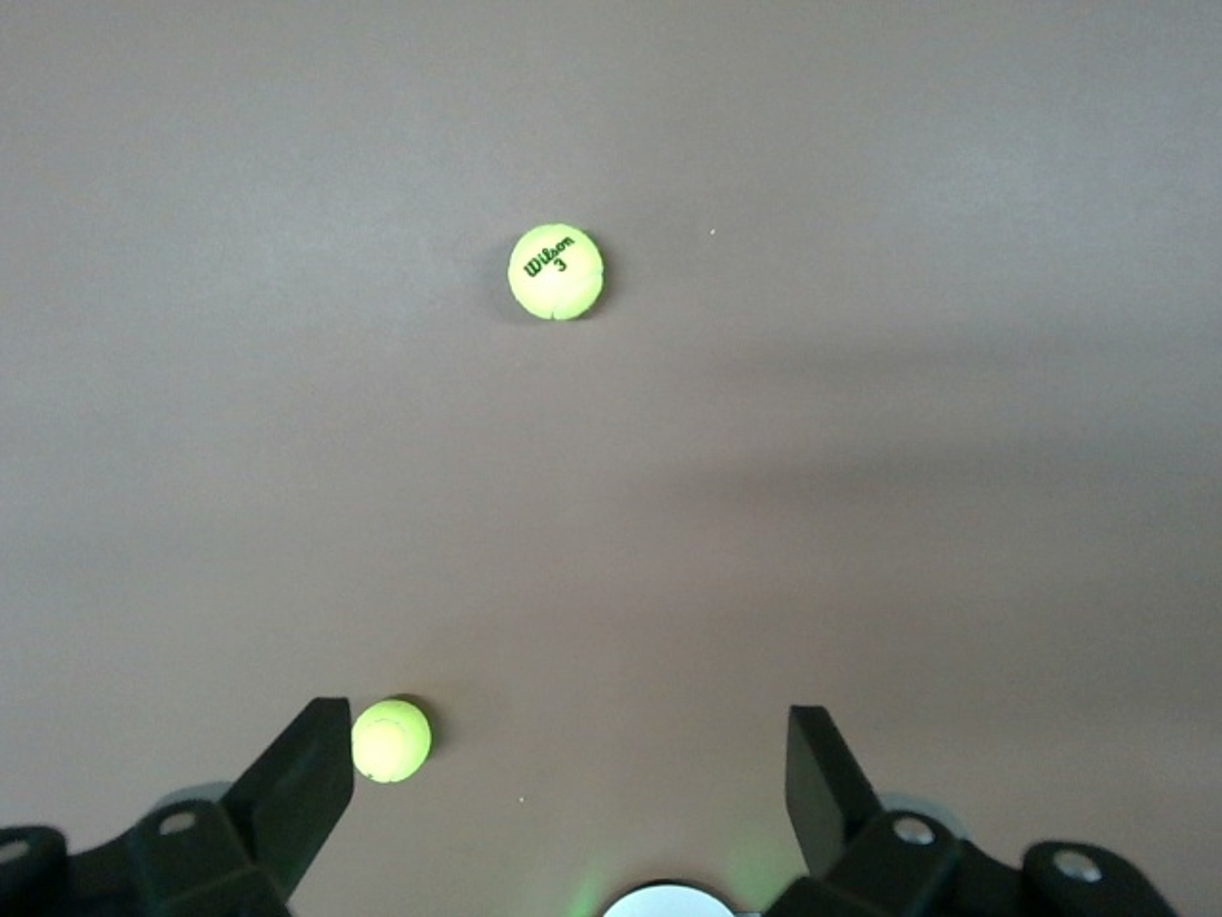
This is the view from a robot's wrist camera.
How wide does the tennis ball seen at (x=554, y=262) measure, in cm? Approximately 6.7 centimetres.
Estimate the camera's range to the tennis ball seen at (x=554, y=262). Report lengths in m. Close to 0.517 metres.
